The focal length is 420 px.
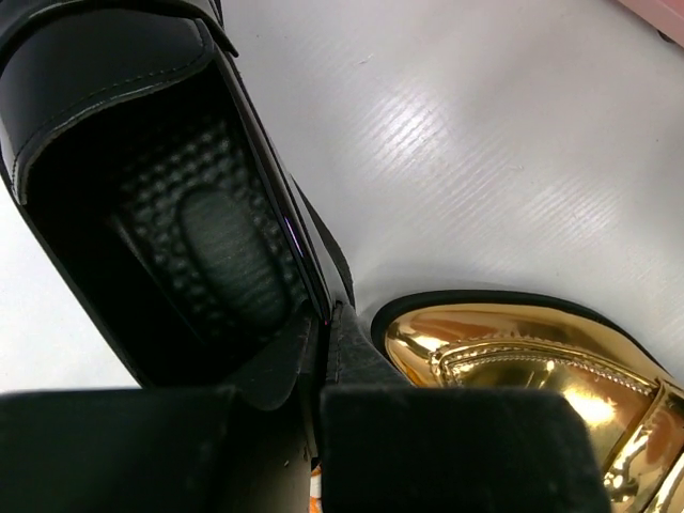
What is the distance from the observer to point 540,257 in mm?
245

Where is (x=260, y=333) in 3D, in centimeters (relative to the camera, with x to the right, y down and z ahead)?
(-3.7, 3.1, 18.1)

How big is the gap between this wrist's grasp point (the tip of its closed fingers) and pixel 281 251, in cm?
4.3

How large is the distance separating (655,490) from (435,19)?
0.26m

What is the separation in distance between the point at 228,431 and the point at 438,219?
0.724ft

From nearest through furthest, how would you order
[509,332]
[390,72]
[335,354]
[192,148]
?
[335,354] → [192,148] → [509,332] → [390,72]

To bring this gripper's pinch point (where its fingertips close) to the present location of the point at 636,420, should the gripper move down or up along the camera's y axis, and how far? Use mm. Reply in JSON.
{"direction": "down", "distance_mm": 59}

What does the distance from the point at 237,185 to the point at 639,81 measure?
0.737 ft

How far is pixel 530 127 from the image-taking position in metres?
0.23

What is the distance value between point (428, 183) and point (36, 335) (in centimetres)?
26.1

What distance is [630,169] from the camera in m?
0.24

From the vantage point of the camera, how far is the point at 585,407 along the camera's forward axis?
0.665 ft

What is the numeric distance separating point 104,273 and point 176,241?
0.03 metres

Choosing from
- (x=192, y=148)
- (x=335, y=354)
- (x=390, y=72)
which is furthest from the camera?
(x=390, y=72)

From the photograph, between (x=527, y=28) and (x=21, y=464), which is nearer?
(x=21, y=464)

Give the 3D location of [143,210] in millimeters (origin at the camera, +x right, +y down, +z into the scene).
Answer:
(-83, -22, 171)

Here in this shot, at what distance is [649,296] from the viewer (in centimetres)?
24.7

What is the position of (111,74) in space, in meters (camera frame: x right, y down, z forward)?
(-0.057, -0.046, 0.101)

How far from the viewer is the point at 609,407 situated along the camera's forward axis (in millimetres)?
201

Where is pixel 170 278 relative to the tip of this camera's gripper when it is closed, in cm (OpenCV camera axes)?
(-6.8, -0.9, 2.7)

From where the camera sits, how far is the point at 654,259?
244mm

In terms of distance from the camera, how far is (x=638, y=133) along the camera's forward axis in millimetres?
233

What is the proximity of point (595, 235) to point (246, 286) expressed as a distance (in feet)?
0.66

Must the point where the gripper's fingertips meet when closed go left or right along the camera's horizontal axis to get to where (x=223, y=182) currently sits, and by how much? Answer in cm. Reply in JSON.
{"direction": "left", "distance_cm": 4.5}

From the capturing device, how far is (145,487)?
0.094ft

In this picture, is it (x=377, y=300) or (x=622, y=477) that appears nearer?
(x=622, y=477)
